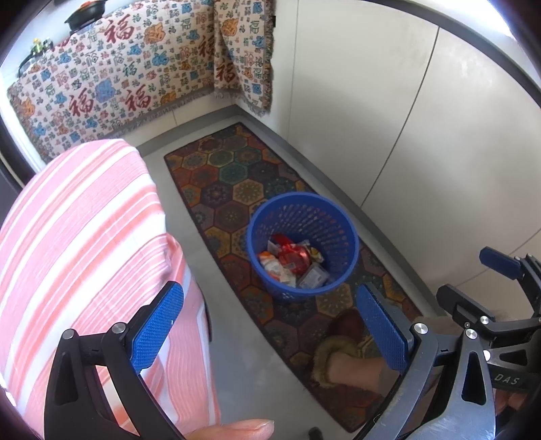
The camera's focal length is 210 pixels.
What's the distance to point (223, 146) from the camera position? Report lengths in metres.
0.971 m

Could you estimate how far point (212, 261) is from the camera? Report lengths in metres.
0.667 m

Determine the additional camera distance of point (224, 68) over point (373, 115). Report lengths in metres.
0.298 m

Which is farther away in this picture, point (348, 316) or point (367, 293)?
point (348, 316)

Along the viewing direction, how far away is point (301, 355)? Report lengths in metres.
0.508 m

